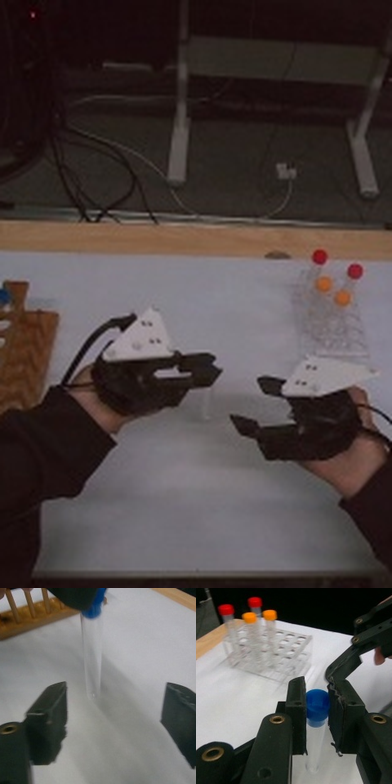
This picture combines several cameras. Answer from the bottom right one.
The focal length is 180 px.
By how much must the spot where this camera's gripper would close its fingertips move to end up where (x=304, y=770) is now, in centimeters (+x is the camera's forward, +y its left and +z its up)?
(11.9, 0.0, -10.4)

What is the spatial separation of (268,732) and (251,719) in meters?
0.238

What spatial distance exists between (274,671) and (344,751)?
30.4cm

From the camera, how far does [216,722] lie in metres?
0.289

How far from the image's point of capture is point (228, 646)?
0.449 m

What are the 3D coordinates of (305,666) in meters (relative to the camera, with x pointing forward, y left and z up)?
(0.383, -0.026, 0.043)

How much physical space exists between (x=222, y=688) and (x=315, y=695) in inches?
11.43

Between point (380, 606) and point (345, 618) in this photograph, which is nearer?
point (380, 606)

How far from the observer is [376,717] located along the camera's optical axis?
0.072 metres

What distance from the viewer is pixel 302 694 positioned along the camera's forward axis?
87 millimetres

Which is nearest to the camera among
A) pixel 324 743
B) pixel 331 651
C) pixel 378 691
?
pixel 324 743

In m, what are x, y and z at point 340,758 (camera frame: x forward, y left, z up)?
(0.241, -0.065, -0.101)

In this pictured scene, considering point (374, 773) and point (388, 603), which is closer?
point (374, 773)

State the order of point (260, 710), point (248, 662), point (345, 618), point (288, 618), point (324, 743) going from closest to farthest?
point (324, 743) < point (260, 710) < point (248, 662) < point (345, 618) < point (288, 618)

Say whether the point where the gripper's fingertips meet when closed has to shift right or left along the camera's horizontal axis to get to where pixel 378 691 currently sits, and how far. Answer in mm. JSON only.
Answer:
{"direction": "right", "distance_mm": 146}

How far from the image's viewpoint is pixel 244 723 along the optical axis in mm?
286

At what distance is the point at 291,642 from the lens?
0.328 meters

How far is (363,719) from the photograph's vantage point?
0.071 m

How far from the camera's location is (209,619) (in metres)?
1.973

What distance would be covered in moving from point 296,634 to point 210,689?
7.66 inches

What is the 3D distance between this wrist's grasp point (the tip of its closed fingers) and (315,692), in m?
0.017

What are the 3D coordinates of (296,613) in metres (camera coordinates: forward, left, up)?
(0.946, -0.016, 0.390)

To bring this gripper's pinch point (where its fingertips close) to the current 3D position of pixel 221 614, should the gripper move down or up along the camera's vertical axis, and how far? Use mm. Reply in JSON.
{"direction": "up", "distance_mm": 130}

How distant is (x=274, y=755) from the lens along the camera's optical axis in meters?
0.055

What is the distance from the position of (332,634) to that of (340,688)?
1.391 ft

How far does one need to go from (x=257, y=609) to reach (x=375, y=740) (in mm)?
329

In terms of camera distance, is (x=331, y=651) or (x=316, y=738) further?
(x=331, y=651)
